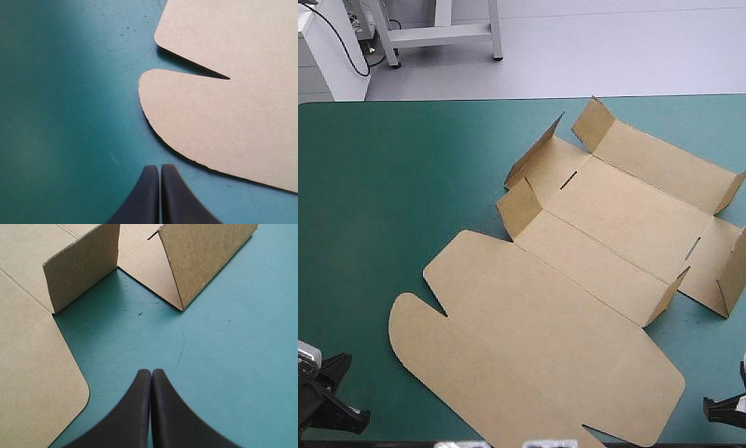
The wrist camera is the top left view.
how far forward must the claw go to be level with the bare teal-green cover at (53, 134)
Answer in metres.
Still 0.156 metres.

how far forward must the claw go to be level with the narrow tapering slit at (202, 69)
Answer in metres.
Still 0.198 metres.

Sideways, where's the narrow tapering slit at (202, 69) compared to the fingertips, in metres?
Something like 0.051 metres to the right.

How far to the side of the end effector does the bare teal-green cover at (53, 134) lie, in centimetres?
About 11.0 centimetres to the left.

